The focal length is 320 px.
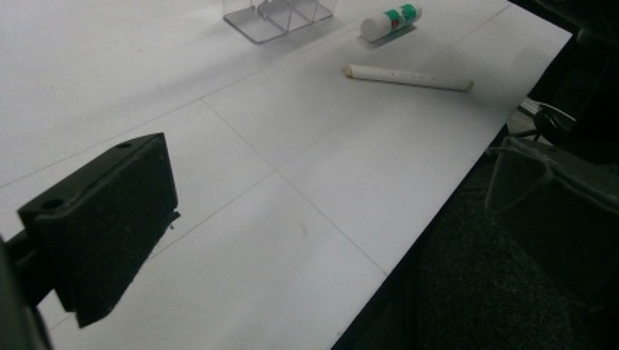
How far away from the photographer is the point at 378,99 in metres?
0.311

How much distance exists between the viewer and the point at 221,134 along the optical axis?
0.245m

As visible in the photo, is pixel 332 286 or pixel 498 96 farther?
pixel 498 96

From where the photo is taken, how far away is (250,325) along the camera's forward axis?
0.570 ft

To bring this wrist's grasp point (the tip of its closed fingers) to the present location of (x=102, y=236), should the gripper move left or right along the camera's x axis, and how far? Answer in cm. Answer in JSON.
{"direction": "left", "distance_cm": 4.6}

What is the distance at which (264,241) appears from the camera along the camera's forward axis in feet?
0.668

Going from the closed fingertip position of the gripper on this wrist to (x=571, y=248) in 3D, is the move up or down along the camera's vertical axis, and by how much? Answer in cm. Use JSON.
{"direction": "down", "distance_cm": 2.0}

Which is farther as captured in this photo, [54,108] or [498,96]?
[498,96]

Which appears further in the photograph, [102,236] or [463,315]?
[463,315]

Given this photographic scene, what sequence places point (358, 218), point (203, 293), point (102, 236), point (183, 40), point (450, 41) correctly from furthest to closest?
point (450, 41) > point (183, 40) > point (358, 218) > point (203, 293) > point (102, 236)

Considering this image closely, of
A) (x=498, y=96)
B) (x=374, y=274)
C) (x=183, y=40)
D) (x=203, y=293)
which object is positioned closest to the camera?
(x=203, y=293)

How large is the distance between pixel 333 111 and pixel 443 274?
0.531 ft

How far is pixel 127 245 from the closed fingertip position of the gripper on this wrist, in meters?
0.062

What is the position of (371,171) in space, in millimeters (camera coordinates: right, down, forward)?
(50, -3, 257)

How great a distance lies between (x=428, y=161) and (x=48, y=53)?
327 millimetres

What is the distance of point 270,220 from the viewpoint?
0.698 feet

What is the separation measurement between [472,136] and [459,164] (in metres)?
0.046

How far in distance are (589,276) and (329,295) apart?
149 mm

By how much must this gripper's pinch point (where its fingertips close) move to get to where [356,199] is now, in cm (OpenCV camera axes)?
(3.1, 2.2, 13.1)

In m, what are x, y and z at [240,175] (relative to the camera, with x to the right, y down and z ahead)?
(-0.050, 0.000, 0.227)

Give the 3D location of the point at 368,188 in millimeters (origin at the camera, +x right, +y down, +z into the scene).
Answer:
(46, 10, 246)

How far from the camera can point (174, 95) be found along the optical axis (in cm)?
25.7

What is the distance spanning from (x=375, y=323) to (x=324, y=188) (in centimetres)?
10.5

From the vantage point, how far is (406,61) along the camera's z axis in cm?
36.0

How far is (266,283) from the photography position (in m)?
0.189

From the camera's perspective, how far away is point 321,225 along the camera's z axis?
8.64 inches
